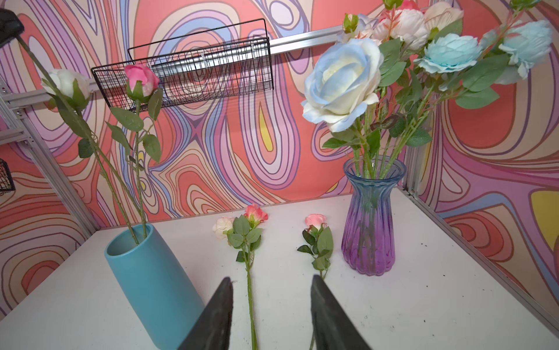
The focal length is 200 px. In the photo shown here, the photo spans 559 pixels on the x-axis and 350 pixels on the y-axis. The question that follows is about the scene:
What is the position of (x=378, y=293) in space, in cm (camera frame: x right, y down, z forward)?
(21.7, 21.7, 38.1)

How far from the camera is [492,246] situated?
43.3 cm

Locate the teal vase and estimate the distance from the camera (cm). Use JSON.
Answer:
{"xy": [151, 284], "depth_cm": 30.4}

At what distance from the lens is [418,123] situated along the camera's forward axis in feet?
1.068

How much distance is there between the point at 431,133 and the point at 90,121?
3.439 feet

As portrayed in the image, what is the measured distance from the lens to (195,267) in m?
0.517

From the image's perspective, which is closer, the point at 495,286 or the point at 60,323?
the point at 495,286

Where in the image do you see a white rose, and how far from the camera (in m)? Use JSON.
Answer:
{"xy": [66, 83], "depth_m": 0.306}

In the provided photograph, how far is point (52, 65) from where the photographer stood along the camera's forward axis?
564 millimetres

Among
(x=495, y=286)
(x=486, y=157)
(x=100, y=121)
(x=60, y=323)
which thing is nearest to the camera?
(x=495, y=286)

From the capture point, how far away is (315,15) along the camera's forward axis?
1.660 feet

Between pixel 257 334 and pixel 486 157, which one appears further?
pixel 486 157

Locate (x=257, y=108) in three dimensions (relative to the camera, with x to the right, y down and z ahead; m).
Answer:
(-0.034, -0.191, 0.607)

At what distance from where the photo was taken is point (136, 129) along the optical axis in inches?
13.13

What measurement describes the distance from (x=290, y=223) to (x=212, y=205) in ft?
1.041

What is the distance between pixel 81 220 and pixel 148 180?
1.036 ft

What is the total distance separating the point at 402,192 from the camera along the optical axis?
64.3 cm

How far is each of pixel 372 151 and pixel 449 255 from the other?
0.339m

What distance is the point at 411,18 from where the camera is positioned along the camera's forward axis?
0.281 metres
